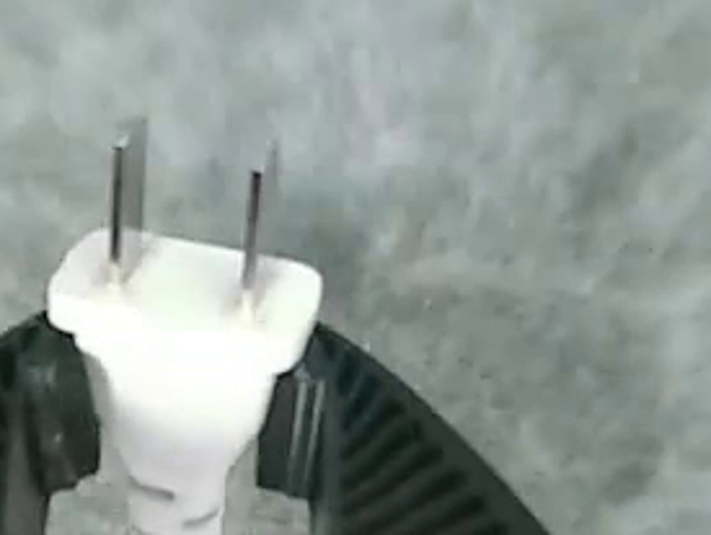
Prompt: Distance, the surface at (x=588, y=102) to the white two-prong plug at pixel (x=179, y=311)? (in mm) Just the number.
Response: 80

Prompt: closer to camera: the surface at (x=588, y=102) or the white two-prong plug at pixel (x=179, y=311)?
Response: white two-prong plug at pixel (x=179, y=311)

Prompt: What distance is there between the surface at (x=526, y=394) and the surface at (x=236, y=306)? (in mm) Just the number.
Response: 85

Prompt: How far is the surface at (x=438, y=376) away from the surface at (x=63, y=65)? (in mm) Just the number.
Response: 79

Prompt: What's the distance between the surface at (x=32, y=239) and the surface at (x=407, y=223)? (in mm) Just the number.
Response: 56

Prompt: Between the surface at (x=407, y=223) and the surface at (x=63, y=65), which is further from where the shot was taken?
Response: surface at (x=407, y=223)

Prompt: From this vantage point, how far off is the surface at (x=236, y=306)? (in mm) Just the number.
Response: 127

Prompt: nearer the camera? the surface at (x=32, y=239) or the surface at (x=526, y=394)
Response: surface at (x=32, y=239)

